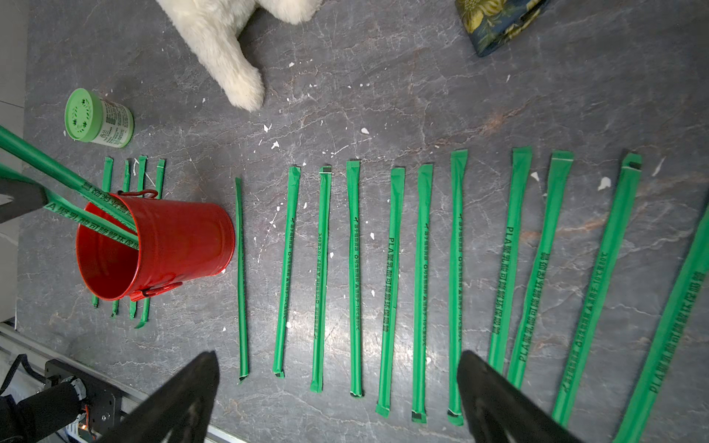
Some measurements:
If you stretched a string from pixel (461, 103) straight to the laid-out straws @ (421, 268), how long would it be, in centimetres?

Roughly 15.2 centimetres.

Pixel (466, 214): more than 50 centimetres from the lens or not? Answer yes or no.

No.

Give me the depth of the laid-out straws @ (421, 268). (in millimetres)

Roughly 242 millimetres.

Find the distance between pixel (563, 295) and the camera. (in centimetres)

Roughly 21.0 centimetres.

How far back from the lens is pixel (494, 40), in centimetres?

Roughly 21.5 centimetres.

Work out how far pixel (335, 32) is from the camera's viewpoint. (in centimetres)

Roughly 27.6 centimetres.

